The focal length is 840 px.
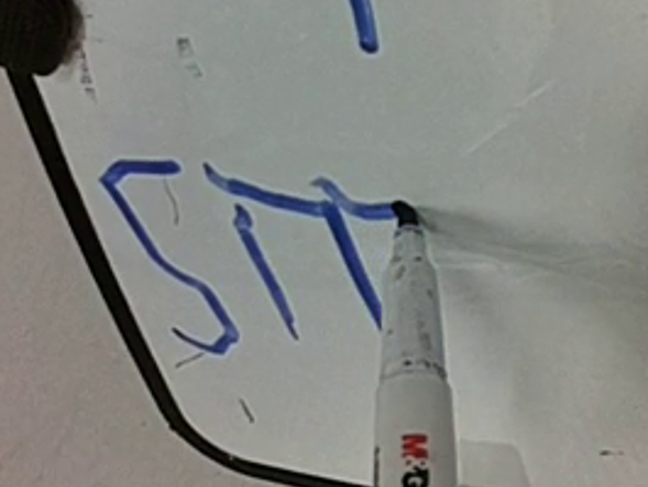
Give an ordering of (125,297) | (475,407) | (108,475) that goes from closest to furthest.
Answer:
(475,407) → (125,297) → (108,475)

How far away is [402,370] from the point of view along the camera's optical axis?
0.107m

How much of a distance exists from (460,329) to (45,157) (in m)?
0.088

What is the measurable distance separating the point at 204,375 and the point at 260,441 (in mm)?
22

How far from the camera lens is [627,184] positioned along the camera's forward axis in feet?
0.375

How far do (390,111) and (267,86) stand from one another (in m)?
0.020

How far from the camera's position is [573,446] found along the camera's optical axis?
0.154 metres

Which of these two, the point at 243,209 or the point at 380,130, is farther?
the point at 243,209

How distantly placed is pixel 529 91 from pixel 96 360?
188 mm

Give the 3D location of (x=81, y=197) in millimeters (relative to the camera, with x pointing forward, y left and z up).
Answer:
(166, 49, 9)

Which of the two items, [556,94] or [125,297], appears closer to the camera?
[556,94]

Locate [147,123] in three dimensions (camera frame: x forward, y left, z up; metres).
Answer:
(0.145, 0.031, 0.020)

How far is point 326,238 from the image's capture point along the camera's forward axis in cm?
14.4

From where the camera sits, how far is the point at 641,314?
128 millimetres

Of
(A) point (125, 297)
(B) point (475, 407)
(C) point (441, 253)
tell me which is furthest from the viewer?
(A) point (125, 297)

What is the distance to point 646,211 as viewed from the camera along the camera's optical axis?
0.380 feet

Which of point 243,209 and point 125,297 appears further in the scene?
point 125,297

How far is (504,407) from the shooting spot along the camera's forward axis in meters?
0.154

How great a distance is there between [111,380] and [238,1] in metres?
0.164

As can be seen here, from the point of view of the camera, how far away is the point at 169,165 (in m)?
0.149

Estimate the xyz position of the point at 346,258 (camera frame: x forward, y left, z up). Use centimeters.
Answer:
(14.6, -0.4, -0.3)

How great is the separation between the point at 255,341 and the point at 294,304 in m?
0.017

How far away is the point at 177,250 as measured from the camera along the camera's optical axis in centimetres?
16.4
